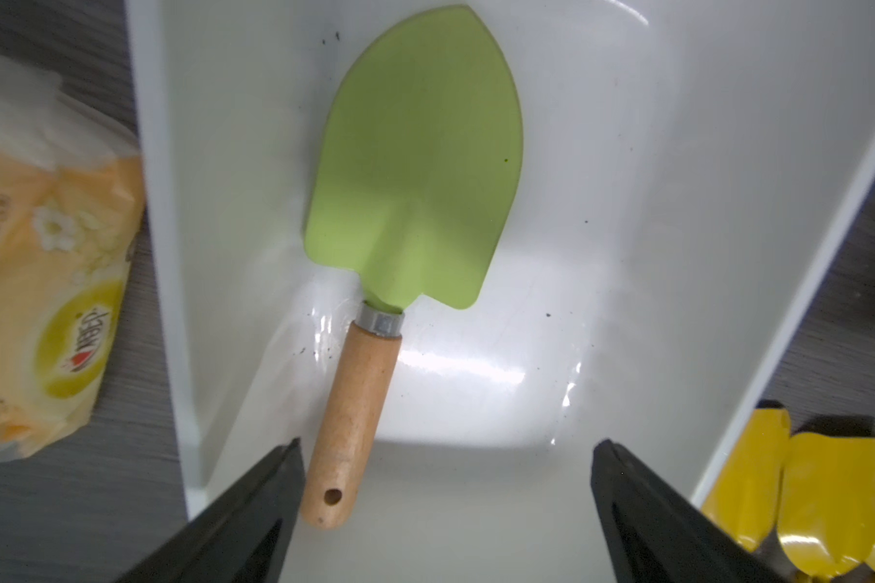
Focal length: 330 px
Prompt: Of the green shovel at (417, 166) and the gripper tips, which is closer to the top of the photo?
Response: the green shovel at (417, 166)

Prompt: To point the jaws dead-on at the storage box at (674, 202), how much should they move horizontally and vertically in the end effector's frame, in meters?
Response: right: 0.095 meters and up: 0.055 meters

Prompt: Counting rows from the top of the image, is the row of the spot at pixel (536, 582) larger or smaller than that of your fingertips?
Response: larger

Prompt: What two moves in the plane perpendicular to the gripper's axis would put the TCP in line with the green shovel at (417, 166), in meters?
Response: left: 0.008 meters and up: 0.069 meters

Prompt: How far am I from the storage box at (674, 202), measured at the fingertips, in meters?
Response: ~0.130 meters

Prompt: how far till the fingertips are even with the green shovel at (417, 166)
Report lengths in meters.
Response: ~0.063 meters

